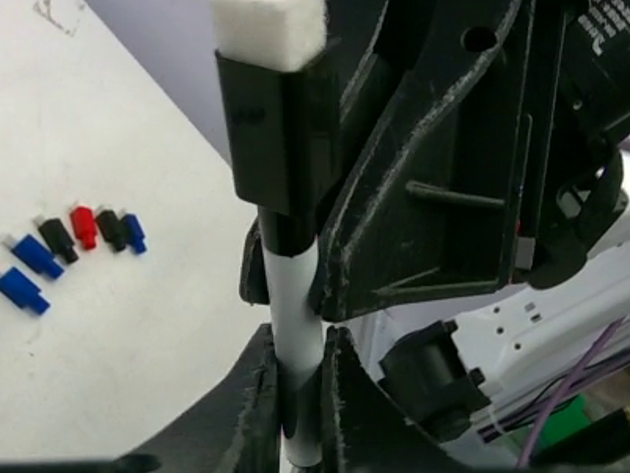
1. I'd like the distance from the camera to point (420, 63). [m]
0.141
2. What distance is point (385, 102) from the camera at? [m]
0.149
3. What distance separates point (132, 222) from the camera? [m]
0.504
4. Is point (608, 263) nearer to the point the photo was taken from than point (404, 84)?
no
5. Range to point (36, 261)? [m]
0.408
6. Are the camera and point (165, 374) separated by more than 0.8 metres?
no
